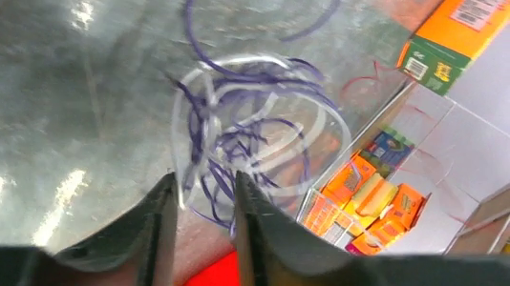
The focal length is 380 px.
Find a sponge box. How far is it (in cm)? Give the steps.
Position in the image: (454, 36)
Opposite edges: (437, 8), (483, 49)
Apparent span = sqrt((483 - 437)^2 + (49 - 8)^2) = 62 px
Actual span ≈ 6.9 cm
Depth = focal length * actual span / apparent span = 380 * 6.9 / 62 = 42.3 cm
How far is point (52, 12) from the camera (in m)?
0.095
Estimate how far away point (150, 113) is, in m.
0.154
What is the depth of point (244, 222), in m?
0.098
